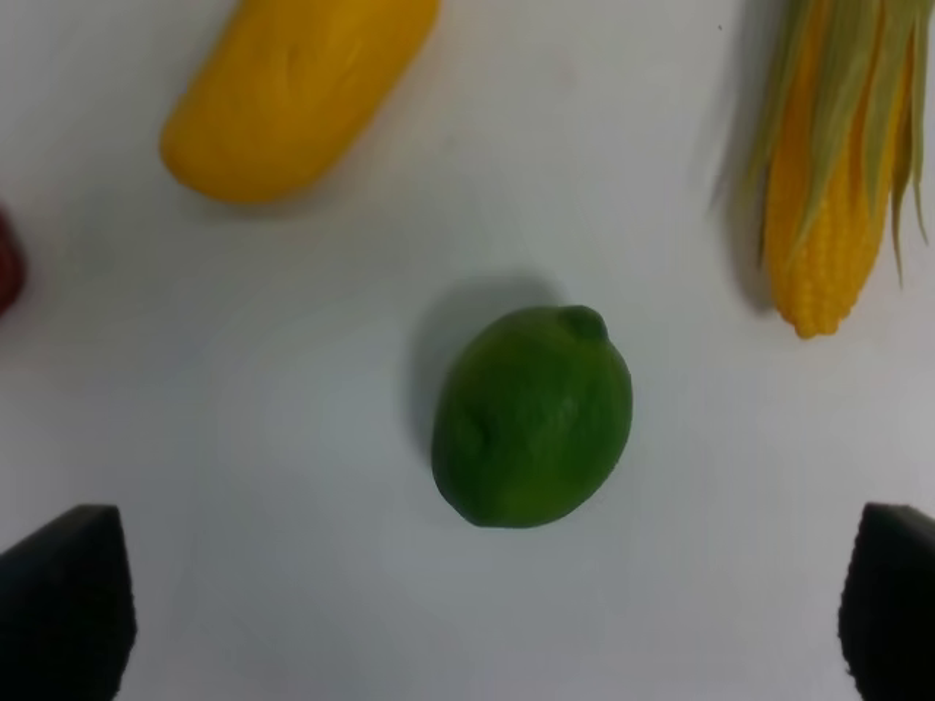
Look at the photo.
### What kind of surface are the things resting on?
A plain, whitish surface.

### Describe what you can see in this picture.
A green, rounded item that looks like a lime sits near the middle of a pale surface, with a yellow, elongated item at the top left and an ear of corn with its husk at the top right. Part of a dark red object shows at the left edge. Two black shapes, probably the gripper's fingers, come in at the lower corners.

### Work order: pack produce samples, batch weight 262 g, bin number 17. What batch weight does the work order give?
The work order gives a batch weight of 262 g.

### Are my finger tips less than 500 millimetres off from the corn cob at (833, 177)? Return a boolean.
True

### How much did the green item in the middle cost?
The photo can't tell that.

